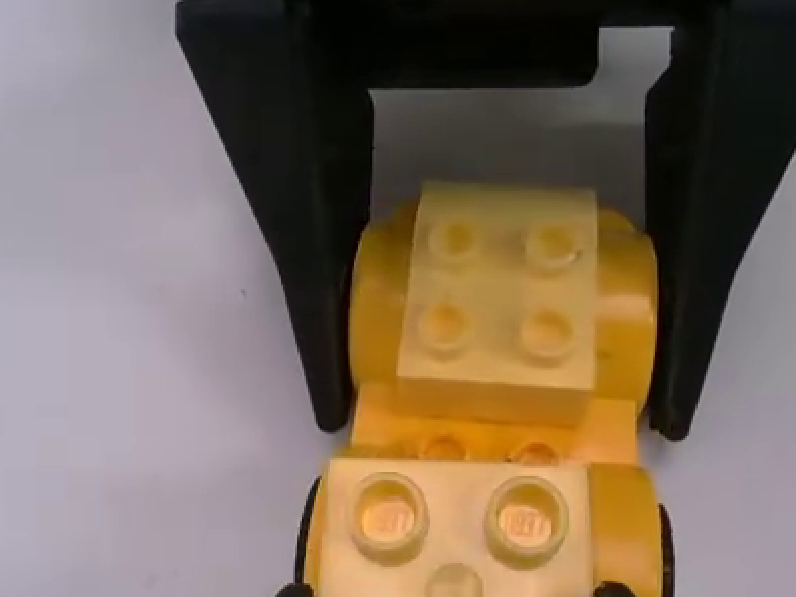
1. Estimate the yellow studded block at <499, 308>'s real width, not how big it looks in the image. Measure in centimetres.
About 3.1 cm.
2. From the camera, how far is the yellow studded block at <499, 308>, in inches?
About 5.1 in.
